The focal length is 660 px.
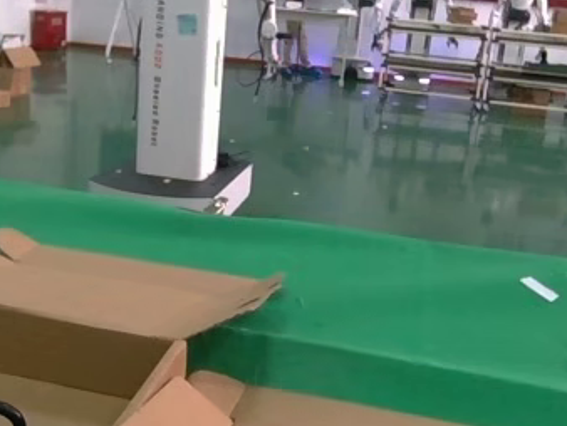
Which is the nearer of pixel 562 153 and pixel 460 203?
pixel 460 203

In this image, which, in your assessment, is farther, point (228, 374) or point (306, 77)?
point (306, 77)

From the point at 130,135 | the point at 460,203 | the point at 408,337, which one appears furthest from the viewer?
the point at 130,135

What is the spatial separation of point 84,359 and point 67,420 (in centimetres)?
4.4

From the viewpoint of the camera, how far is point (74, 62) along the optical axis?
666.4 cm

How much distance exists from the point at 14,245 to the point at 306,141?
3825 mm

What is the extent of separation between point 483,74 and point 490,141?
1279mm

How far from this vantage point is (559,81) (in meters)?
5.83

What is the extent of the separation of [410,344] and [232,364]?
0.492 feet

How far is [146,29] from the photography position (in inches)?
99.59

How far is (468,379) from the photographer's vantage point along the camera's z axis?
1.623 ft

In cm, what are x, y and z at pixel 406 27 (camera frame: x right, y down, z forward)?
(113.1, -170.3, 594.8)

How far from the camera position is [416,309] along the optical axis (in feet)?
2.02

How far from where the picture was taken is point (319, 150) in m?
4.30

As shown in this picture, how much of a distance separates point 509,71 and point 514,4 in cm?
62.0

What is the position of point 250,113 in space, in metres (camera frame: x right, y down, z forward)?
(-0.255, -0.784, 5.129)

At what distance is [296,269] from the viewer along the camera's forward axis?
27.21 inches

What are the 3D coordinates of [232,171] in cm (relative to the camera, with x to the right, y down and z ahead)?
(-22.4, -18.2, 288.8)

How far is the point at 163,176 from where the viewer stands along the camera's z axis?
2691 mm

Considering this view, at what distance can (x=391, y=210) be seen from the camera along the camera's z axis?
3.34 metres

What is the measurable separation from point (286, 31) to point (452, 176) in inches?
117.77

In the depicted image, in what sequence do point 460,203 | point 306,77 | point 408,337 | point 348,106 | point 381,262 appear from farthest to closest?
point 306,77, point 348,106, point 460,203, point 381,262, point 408,337

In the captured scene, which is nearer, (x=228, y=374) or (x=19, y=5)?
(x=228, y=374)
